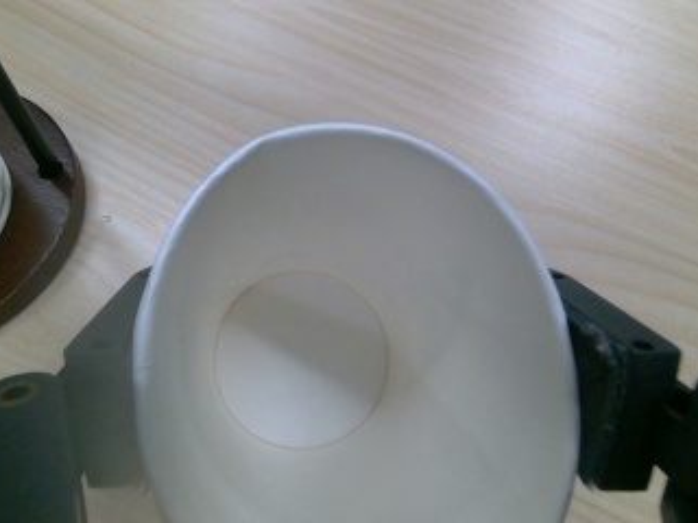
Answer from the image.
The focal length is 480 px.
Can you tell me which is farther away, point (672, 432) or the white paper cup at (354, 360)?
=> the white paper cup at (354, 360)
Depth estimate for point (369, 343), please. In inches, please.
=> about 5.5 inches
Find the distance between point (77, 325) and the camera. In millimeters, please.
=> about 148 millimeters
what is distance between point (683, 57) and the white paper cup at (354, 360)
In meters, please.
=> about 0.232 meters
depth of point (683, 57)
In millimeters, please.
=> about 247 millimeters
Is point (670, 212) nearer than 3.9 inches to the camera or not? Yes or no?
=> no
